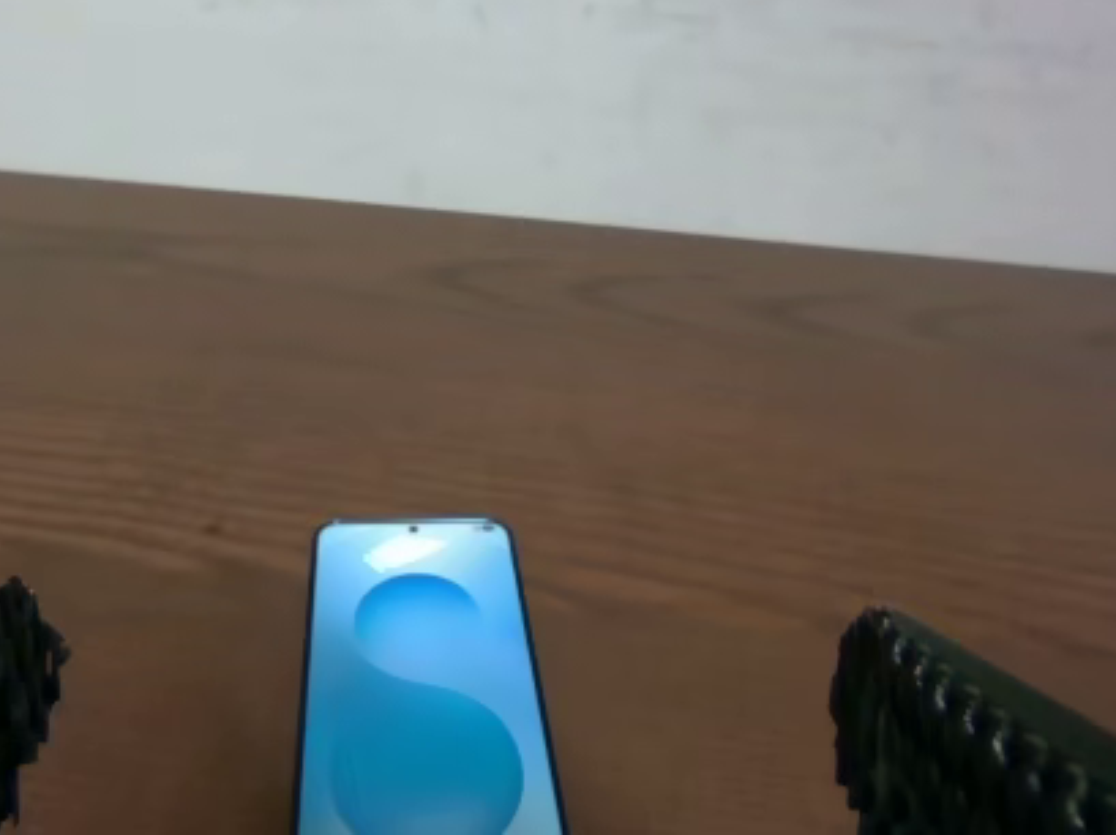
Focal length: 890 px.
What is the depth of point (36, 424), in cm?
38.8
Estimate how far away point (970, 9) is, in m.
0.533
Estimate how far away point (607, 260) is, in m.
0.569
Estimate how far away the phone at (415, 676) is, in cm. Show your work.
Real span ≈ 7.3 cm
Endpoints: (304, 676), (536, 676)
Apparent span = 536 − 304 = 232 px
Distance = focal length × real span ÷ apparent span = 890 × 7.3 ÷ 232 = 28.0 cm
